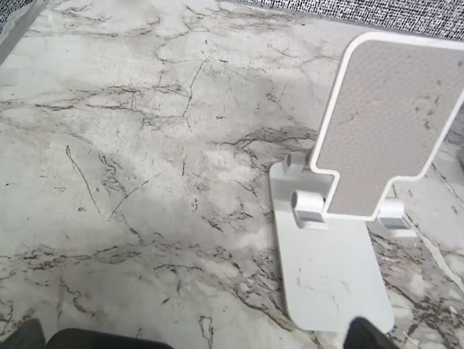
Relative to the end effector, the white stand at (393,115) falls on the right.
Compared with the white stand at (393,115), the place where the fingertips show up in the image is lower.
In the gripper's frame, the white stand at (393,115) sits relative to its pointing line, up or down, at 1.5 in up.
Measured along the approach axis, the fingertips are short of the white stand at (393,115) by 3.2 in.
